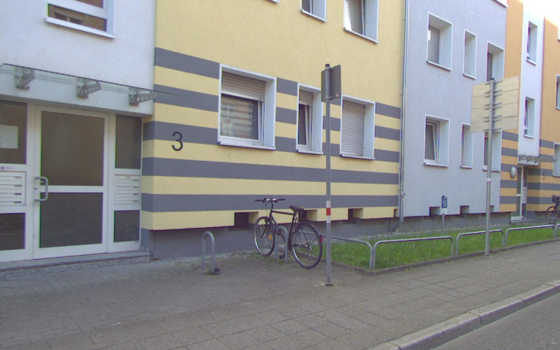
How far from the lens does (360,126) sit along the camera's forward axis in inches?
407

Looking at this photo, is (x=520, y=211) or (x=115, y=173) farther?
(x=520, y=211)

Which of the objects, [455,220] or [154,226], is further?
[455,220]

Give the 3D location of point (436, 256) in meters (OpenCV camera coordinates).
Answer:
(2.90, 1.45, 7.65)

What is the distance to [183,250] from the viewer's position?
7.03 metres

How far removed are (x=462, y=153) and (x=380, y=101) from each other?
410cm

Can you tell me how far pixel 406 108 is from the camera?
10938mm

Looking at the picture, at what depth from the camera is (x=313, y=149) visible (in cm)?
878

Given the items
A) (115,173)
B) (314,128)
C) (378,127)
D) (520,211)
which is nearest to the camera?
(115,173)

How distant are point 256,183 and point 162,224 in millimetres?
2004

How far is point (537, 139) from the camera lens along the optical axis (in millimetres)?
16209

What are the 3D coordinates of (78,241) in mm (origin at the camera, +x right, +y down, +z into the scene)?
(-3032, 960, 6264)

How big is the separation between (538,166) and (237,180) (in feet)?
47.1

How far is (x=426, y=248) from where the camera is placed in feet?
26.9

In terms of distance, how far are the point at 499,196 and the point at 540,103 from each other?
193 inches

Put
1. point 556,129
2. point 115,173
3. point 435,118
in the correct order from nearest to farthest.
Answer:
1. point 115,173
2. point 435,118
3. point 556,129

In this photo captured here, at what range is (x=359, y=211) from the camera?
10.1 m

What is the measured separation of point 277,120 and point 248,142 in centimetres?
71

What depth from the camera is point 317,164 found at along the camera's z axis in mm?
8964

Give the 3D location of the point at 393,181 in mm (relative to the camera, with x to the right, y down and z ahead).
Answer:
(2948, 179, 10768)

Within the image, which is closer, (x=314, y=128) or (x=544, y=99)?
(x=314, y=128)

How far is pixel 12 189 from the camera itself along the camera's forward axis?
569 cm

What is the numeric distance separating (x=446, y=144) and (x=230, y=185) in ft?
25.5
